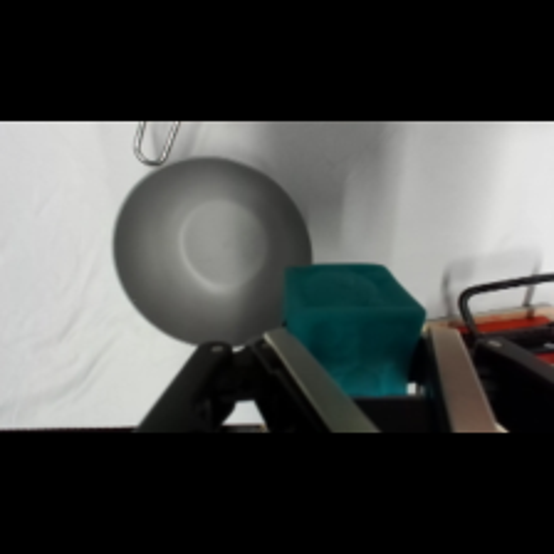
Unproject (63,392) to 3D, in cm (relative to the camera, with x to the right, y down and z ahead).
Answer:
(-27.0, 14.0, 37.5)

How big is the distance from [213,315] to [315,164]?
186 mm

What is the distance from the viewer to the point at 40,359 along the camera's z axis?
1.185ft

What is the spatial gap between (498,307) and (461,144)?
0.600 ft

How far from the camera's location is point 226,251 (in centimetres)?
31.8

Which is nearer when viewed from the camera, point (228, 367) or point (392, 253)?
point (228, 367)

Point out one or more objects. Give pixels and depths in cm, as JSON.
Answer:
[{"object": "cube", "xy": [352, 325], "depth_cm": 11.8}, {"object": "grey bowl", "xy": [204, 251], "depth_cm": 31.7}]

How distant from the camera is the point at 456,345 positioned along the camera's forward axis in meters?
0.101

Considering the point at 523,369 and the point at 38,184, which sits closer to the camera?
the point at 523,369

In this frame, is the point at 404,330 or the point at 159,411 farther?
the point at 404,330

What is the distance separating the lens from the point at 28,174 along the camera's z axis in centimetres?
29.6

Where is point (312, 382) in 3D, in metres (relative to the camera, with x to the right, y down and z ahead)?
(0.010, 0.029, 0.085)

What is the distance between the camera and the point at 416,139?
0.283 meters

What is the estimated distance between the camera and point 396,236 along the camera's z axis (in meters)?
0.312

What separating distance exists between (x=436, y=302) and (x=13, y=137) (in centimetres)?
46.2

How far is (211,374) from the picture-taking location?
0.096 m

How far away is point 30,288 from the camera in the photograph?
0.333m

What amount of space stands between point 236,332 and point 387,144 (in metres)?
0.236
